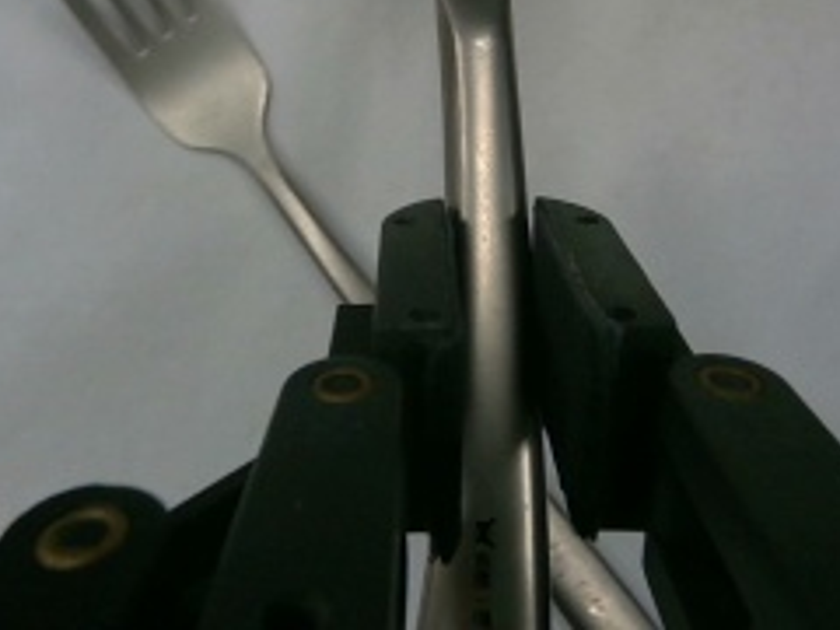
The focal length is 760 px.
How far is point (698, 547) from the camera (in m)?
0.062
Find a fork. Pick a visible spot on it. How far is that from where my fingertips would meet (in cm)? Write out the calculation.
Where the fingertips would meet: pixel (490, 261), depth ≈ 11.4 cm
Fork: pixel (166, 33), depth ≈ 14.8 cm
Forward = object depth - fingertip depth = 14.8 - 11.4 = 3.4 cm
Right of the fingertips ≈ -6.0 cm
Down from the fingertips ≈ -4.2 cm
Straight-line distance = √(forward² + right² + down²) = √(3.4² + (-6.0)² + (-4.2)²) = 8.1 cm
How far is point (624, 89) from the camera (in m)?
0.153
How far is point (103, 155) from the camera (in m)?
0.148
